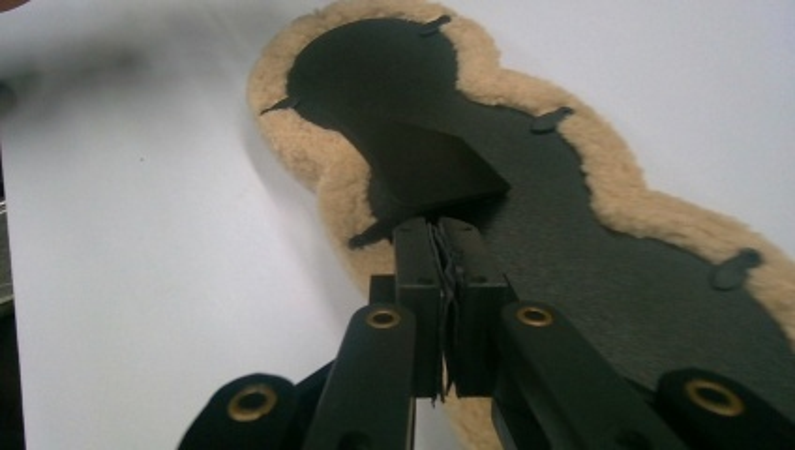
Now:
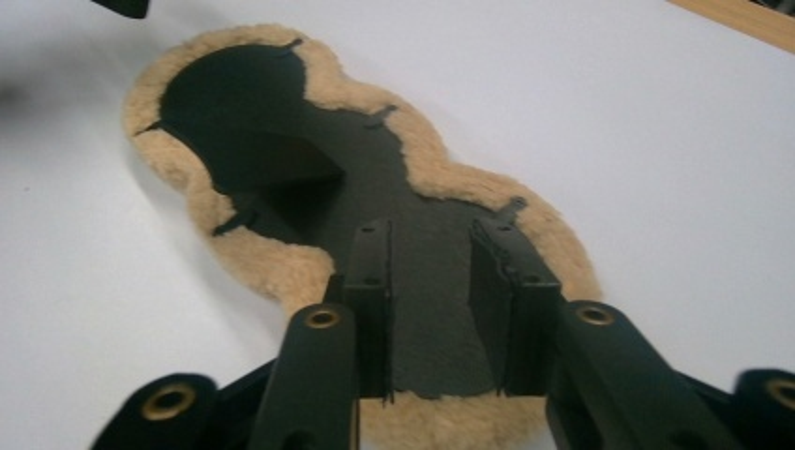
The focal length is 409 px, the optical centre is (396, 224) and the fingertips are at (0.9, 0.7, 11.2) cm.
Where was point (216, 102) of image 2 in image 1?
[351, 82]
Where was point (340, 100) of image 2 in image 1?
[501, 94]
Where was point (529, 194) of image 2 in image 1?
[767, 247]
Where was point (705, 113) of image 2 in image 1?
out of view
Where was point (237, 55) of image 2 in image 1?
[374, 29]
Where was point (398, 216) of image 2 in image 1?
[582, 252]
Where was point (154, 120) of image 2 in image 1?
[281, 98]
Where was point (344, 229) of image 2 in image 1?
[510, 258]
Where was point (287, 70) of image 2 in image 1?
[434, 52]
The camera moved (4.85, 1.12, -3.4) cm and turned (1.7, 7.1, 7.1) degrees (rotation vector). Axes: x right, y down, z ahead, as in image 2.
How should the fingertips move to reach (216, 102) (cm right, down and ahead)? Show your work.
In image 1: (351, 82)
Lens distortion: small
Corrected for the turn = (351, 82) rotated by (-1.7, -7.1, -7.1) degrees = (283, 102)
Shift in x = 283 - 216 = 67 px
Pixels from centre = 283 - 396 = -113 px
Depth = (focal length × move right - pixels from centre × move ahead) / shift = (409 × 4.85 - (-113) × (-3.4)) / 67 = (1983.65 - 384.2) / 67 = 1599.45 / 67 = 23.9 cm
Right of the camera = (x - centre x) × depth / focal length = (216 - 396) × 23.9 / 409 = -10.5 cm
Down from the camera = (y - centre y) × depth / focal length = (102 - 224) × 23.9 / 409 = -7.1 cm
Offset = (right, down, depth) - fingertips = (-10.5, -7.1, 23.9) - (0.9, 0.7, 11.2) = (-11.4, -7.8, 12.7) cm
Between the fingers? no
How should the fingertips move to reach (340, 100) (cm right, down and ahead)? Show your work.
In image 1: (501, 94)
Lens distortion: small
Corrected for the turn = (501, 94) rotated by (-1.7, -7.1, -7.1) degrees = (432, 101)
Shift in x = 432 - 340 = 92 px
Pixels from centre = 432 - 396 = 36 px
Depth = (focal length × move right - pixels from centre × move ahead) / shift = (409 × 4.85 - 36 × (-3.4)) / 92 = (1983.65 - (-122.4)) / 92 = 2106.05 / 92 = 22.9 cm
Right of the camera = (x - centre x) × depth / focal length = (340 - 396) × 22.9 / 409 = -3.1 cm
Down from the camera = (y - centre y) × depth / focal length = (100 - 224) × 22.9 / 409 = -6.9 cm
Offset = (right, down, depth) - fingertips = (-3.1, -6.9, 22.9) - (0.9, 0.7, 11.2) = (-4.0, -7.6, 11.7) cm
Between the fingers? no
